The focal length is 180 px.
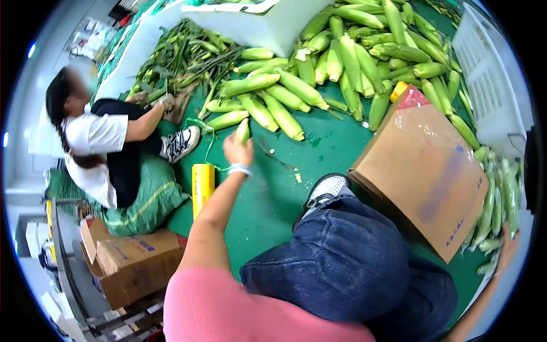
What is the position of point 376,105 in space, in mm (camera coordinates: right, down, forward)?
(359, -226, 492)

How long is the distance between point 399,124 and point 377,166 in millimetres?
119

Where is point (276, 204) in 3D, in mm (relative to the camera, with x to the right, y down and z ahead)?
(19, 122, 631)

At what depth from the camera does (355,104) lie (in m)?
0.518

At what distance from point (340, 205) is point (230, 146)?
0.365 metres

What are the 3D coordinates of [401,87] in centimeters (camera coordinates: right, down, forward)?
(44.4, -28.7, 42.5)

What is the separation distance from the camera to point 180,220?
2.523 ft

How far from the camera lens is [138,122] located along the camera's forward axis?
495 millimetres

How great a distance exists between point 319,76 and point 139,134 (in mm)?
698

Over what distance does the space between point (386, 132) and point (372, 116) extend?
201mm

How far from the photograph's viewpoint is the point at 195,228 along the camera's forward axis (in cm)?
29.7

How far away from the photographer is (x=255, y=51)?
620mm

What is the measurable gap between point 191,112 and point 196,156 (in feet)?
0.777

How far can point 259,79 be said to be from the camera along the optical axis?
55.4 centimetres

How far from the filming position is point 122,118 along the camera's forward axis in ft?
1.456

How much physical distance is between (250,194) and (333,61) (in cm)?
58.5

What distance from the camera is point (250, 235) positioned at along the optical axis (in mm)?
652

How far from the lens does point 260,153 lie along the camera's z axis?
2.175ft
